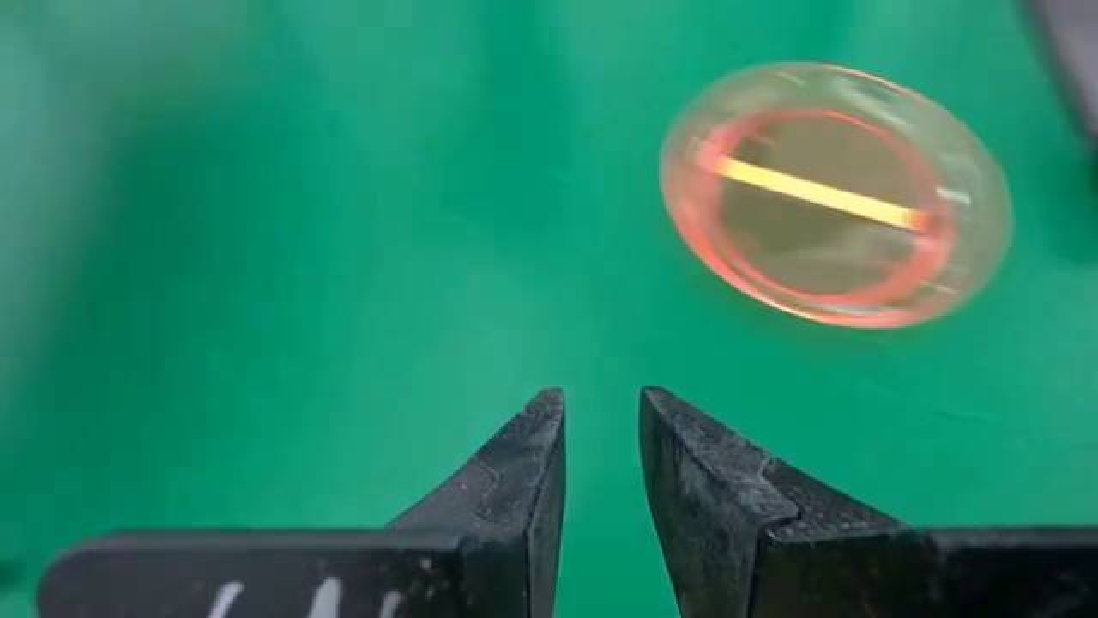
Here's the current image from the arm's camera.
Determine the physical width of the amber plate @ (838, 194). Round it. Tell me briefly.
Roughly 18cm.
